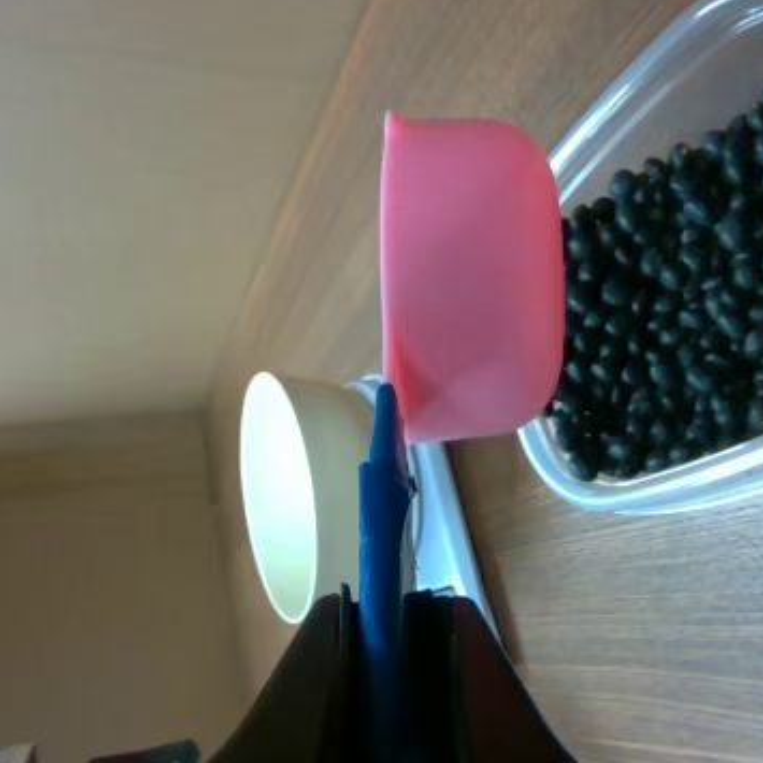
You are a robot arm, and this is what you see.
**Question:** The bowl located at 306,418 is the destination. Which way should the pink scoop located at 473,269 be pushed: left or right?
**Answer:** Left

**Question:** Is the 2 cm finger gap too small to fit the pink scoop located at 473,269? Write 1 for yes and 0 for no.
**Answer:** 1

**Question:** Does the pink scoop located at 473,269 need to move down or up in the image so that it reaches the bowl located at 306,418?
**Answer:** Down

**Question:** The pink scoop located at 473,269 stays put while the bowl located at 306,418 is moved to it. Is that move closer to the camera or farther from the camera?
**Answer:** Closer

